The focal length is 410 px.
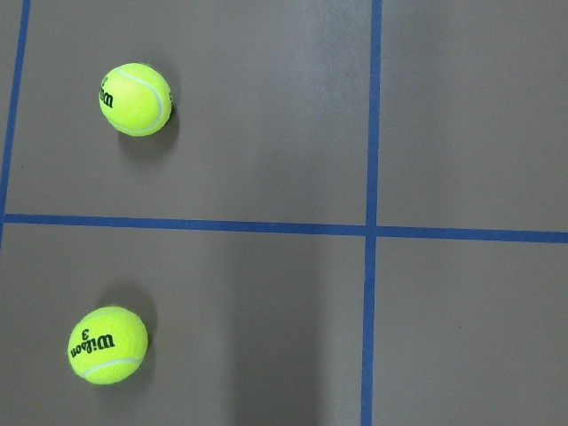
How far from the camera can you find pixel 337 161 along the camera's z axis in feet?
1.333

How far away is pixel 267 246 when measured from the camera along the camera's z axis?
1.336ft

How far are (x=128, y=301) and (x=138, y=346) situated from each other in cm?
6.3

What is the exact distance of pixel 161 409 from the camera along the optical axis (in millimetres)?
405

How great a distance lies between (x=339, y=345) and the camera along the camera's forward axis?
0.388m

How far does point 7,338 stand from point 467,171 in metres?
0.503

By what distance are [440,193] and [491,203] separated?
4.6 centimetres

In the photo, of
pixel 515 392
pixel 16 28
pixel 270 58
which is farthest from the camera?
pixel 16 28

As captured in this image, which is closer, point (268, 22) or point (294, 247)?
point (294, 247)

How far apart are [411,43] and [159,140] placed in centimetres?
27.7

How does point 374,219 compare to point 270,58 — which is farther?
point 270,58

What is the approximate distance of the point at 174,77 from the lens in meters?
0.440

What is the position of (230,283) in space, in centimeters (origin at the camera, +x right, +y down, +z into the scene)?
(-5.4, 7.2, 40.9)

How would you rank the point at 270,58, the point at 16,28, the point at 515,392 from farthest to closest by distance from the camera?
the point at 16,28, the point at 270,58, the point at 515,392

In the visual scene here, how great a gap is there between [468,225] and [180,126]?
0.304 m

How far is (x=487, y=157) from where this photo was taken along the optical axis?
387mm

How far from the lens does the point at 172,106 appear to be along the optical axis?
1.433ft

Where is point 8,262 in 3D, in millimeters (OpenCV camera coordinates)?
(-301, 55, 445)

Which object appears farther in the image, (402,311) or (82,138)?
(82,138)

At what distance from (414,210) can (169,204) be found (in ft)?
0.808

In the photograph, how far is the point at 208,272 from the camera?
0.413 meters

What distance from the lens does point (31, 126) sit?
459mm

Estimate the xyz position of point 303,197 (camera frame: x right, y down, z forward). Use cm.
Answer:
(2.0, -1.4, 40.7)
